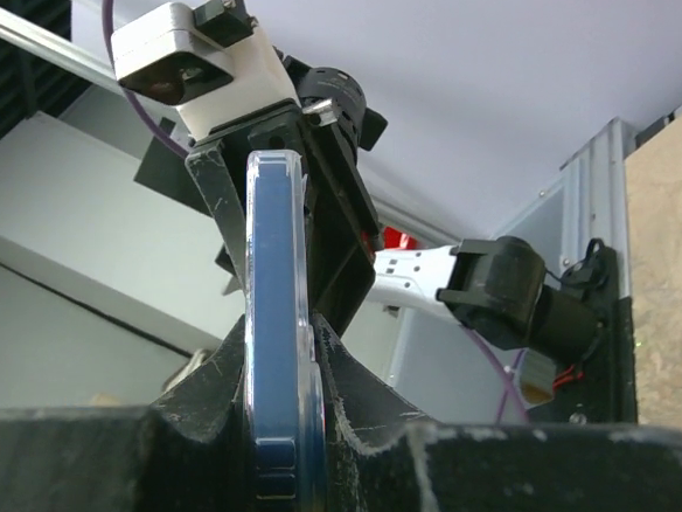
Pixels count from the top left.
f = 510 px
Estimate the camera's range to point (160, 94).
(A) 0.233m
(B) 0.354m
A

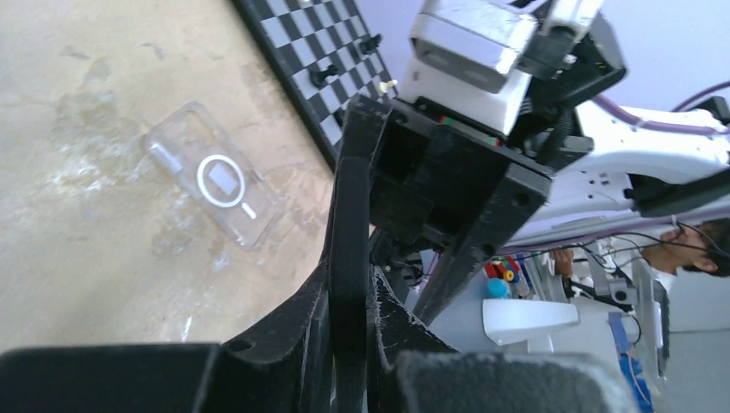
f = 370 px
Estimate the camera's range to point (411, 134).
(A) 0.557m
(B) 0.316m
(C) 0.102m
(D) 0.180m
D

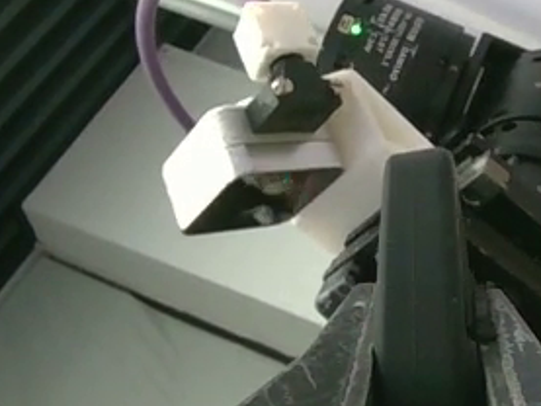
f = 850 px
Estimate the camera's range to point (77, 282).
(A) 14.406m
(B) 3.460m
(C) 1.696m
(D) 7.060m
B

